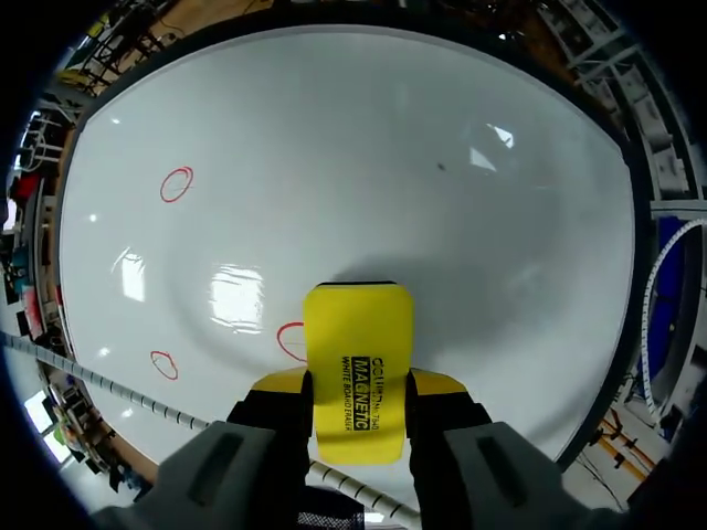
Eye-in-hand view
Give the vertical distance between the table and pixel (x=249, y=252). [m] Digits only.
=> 0.000
